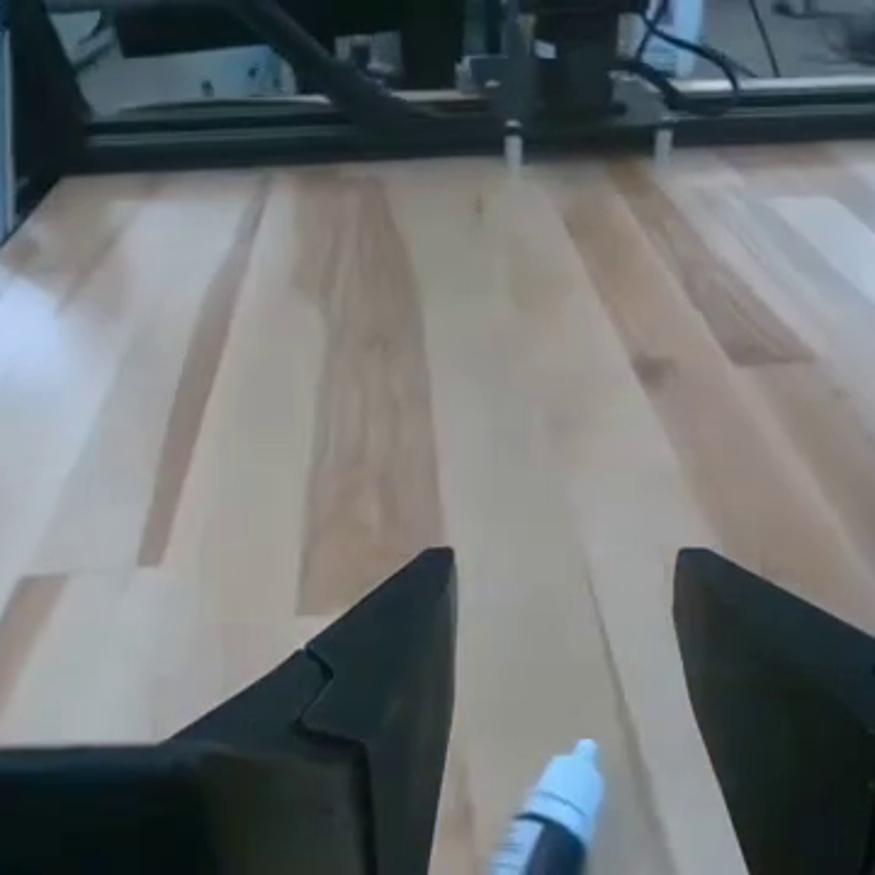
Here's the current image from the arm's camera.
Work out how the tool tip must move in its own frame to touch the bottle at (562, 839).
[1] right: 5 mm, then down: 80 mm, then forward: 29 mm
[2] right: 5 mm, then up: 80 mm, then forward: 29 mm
1
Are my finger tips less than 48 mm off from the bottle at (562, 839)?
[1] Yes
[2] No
2
